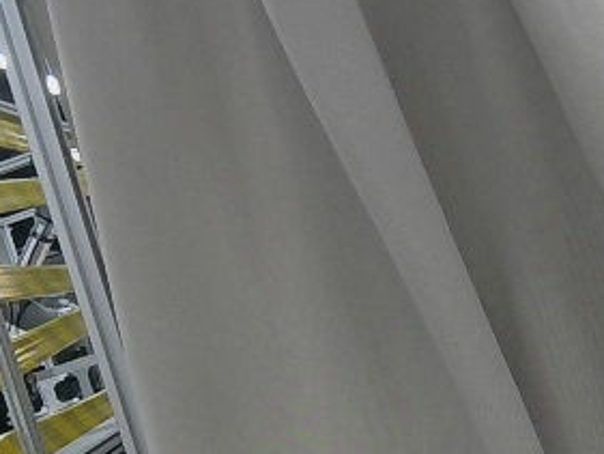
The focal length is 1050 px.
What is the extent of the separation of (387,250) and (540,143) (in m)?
0.10

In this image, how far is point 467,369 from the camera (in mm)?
572

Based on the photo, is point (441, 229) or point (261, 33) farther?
point (261, 33)

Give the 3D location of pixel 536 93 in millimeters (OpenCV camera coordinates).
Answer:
(129, -73, 584)

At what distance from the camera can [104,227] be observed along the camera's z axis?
627 mm

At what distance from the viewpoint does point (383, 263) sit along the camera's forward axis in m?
0.60

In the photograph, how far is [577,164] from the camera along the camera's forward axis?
57.1 cm

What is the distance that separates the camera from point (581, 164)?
1.869ft

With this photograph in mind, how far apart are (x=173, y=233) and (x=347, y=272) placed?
0.347ft

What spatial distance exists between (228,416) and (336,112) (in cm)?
18.5

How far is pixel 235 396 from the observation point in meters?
0.61

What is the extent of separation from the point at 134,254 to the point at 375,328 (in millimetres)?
148

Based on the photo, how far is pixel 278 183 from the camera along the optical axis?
623mm

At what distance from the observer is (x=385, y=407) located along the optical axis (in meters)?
0.59

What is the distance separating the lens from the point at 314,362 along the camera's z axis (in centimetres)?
60.4

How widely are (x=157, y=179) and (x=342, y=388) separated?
16.4cm

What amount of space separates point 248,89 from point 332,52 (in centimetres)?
5.6

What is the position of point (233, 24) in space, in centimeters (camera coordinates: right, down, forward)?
(-4.0, -11.9, 64.1)

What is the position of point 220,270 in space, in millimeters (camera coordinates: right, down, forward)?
(-48, 26, 621)
